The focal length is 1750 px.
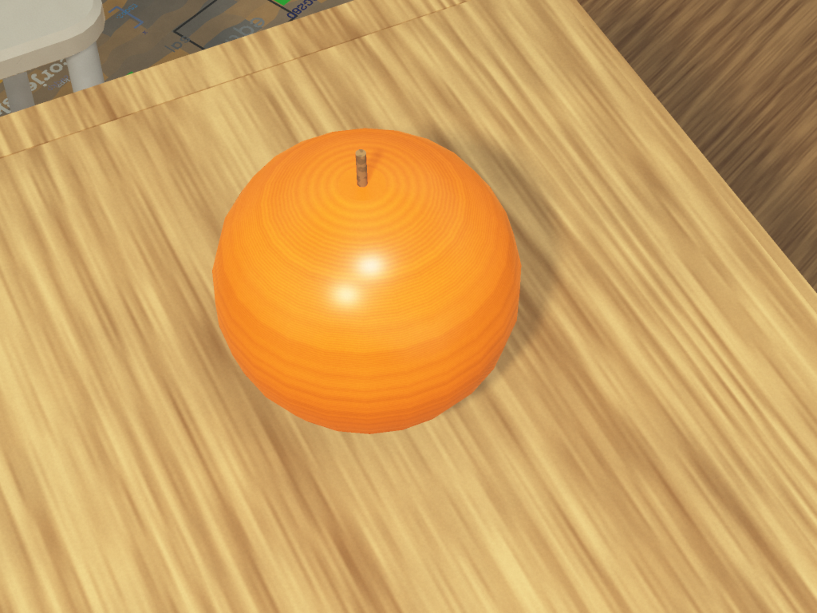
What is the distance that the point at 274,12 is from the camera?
7.021 ft

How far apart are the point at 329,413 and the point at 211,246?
9.3 cm

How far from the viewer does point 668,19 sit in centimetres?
88.8

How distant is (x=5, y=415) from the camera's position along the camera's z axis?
0.46 m

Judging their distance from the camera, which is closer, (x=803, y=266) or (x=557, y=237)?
(x=557, y=237)

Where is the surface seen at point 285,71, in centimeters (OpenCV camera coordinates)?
(-3.8, -7.2, 53.8)

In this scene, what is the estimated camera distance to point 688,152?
51.4 cm

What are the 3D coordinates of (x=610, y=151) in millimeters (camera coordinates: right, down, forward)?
(59, -46, 514)

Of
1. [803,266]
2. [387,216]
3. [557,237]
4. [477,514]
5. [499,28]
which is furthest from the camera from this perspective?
[803,266]

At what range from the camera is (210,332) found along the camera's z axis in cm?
47.4

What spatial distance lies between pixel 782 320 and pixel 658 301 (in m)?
0.03

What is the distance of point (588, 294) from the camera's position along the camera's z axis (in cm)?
48.0

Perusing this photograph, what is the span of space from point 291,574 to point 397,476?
0.04 m

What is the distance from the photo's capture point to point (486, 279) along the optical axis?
1.355 ft

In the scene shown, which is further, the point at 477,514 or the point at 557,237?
the point at 557,237

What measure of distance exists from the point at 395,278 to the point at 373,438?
0.211ft

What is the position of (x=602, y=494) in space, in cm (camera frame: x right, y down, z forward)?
(4.9, 4.7, 43.9)

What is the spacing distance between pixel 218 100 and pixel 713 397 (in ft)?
0.58

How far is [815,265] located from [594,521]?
0.38m

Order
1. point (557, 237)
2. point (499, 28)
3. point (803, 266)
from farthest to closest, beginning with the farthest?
point (803, 266)
point (499, 28)
point (557, 237)

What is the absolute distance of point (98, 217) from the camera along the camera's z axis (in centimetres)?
50.1

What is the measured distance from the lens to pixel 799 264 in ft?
2.58
